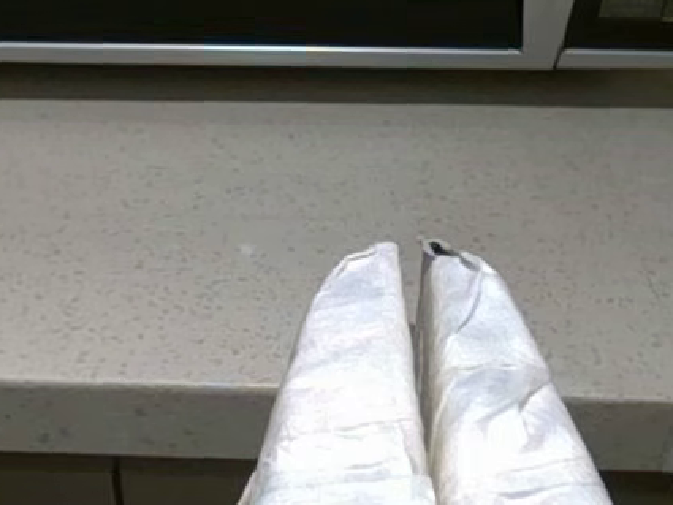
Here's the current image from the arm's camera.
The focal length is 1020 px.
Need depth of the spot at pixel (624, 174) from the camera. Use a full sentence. The distance from the camera to the spot at pixel (624, 174) is 18.8 inches.
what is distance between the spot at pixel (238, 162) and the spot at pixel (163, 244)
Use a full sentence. Measured in 3D, the distance from the spot at pixel (238, 162) to the spot at pixel (163, 244) is 2.8 inches.
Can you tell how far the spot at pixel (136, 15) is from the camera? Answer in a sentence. The distance between the camera and the spot at pixel (136, 15) comes out to 20.4 inches.
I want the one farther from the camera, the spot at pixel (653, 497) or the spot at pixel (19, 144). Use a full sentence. Ranking the spot at pixel (653, 497) and the spot at pixel (19, 144) by depth, the farther comes out as the spot at pixel (19, 144).
